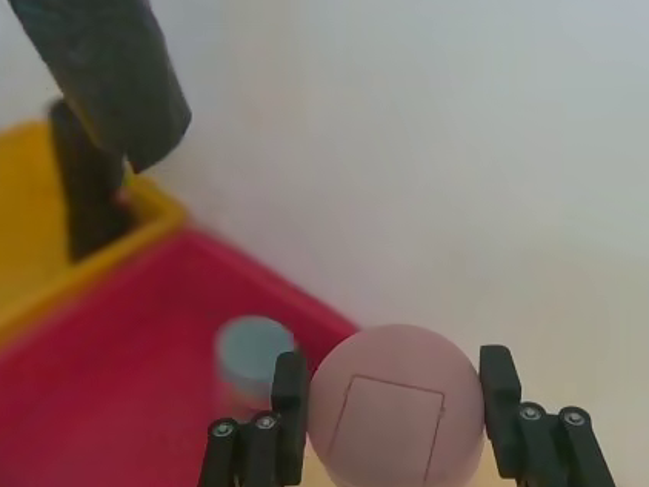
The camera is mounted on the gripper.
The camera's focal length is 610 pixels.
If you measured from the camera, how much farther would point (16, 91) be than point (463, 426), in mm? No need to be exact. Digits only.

415

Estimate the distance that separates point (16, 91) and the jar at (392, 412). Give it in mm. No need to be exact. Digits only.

541

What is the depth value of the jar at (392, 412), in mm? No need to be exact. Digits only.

163

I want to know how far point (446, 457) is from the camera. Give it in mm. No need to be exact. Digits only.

155

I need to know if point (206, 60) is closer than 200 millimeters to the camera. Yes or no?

no

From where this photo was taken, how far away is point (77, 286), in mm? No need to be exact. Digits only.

416

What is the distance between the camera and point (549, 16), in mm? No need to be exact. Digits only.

260

